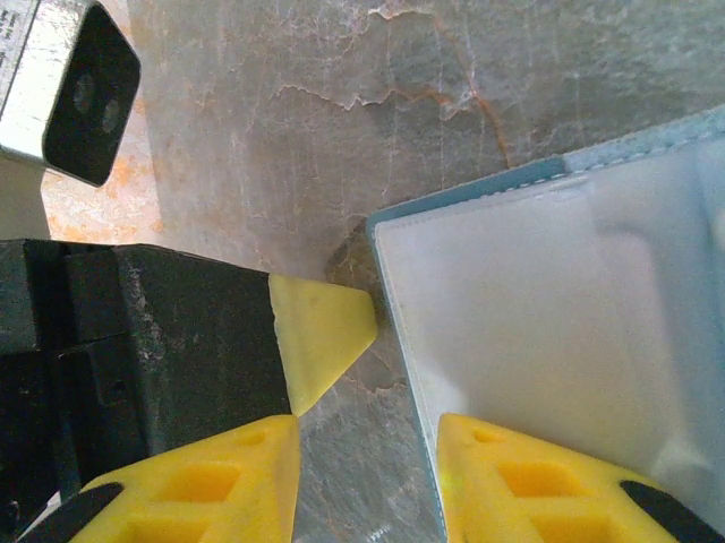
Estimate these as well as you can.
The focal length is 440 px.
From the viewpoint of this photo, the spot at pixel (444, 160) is 10 cm away.
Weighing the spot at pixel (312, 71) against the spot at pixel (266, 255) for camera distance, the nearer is the spot at pixel (312, 71).
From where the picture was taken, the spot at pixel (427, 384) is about 10 cm away.
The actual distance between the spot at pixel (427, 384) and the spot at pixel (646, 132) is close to 7 cm.
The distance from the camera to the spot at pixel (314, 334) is 12 cm.
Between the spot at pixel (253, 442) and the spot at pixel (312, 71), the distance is 11 cm.
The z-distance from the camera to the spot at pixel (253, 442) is 8 cm.
